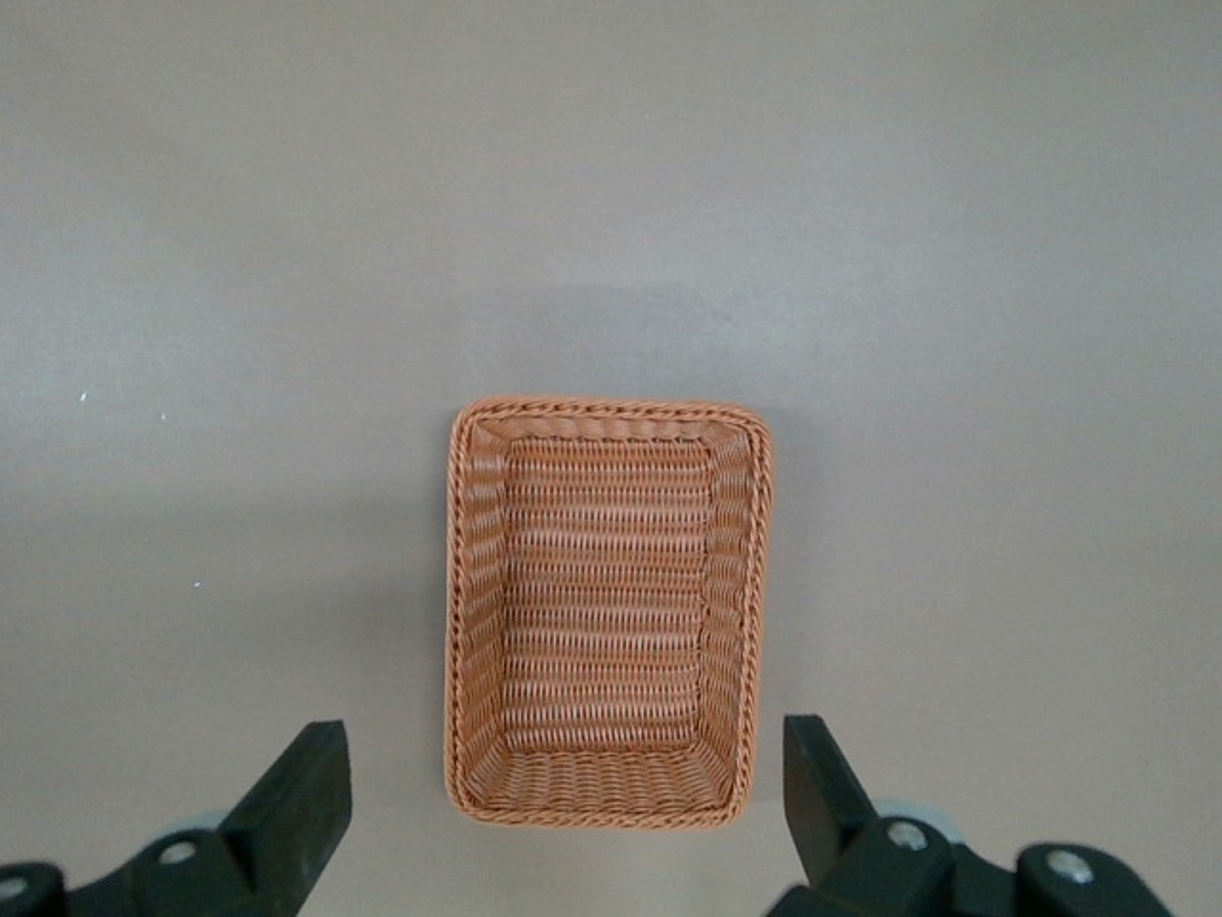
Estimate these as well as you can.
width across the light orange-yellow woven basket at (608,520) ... 24.0 centimeters.
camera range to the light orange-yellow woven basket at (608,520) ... 61.9 centimeters.
